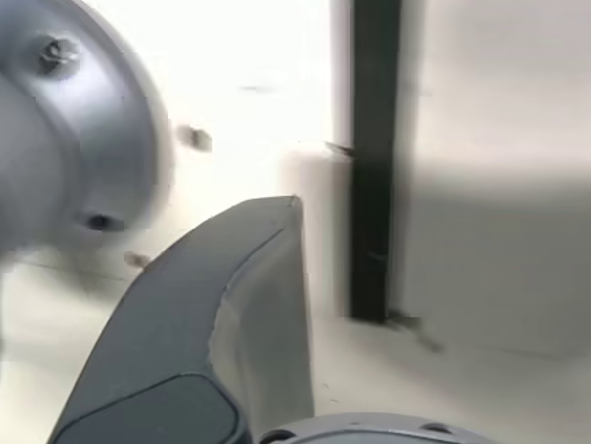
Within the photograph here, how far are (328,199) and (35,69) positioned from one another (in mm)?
101

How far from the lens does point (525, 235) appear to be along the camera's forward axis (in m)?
0.171

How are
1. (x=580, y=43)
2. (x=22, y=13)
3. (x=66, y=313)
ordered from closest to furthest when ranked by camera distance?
(x=580, y=43), (x=22, y=13), (x=66, y=313)

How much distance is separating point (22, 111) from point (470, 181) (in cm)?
13.9

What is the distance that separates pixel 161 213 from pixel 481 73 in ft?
0.412

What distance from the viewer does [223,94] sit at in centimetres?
17.6

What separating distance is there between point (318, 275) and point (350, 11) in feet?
0.312

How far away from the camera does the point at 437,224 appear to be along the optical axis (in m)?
0.178

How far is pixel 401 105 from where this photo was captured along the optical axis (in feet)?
0.527

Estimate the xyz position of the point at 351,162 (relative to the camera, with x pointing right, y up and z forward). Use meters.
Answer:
(0.018, 0.019, 0.176)

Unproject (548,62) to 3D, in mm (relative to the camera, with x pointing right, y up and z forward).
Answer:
(67, 42, 143)

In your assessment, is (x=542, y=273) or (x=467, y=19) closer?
(x=467, y=19)

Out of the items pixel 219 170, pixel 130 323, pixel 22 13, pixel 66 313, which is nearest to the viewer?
pixel 130 323

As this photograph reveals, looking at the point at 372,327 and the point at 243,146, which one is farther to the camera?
the point at 372,327

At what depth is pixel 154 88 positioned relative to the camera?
0.598 ft

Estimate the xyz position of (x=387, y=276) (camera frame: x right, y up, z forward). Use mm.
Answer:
(34, -20, 196)

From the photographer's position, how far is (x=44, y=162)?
0.552 ft

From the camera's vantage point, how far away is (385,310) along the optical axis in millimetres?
205

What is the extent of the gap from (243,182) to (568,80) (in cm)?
10.6

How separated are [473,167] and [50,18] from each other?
13.5 centimetres

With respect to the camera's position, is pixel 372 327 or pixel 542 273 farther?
pixel 372 327

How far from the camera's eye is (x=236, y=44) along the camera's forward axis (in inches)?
6.53

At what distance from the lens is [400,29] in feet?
0.491
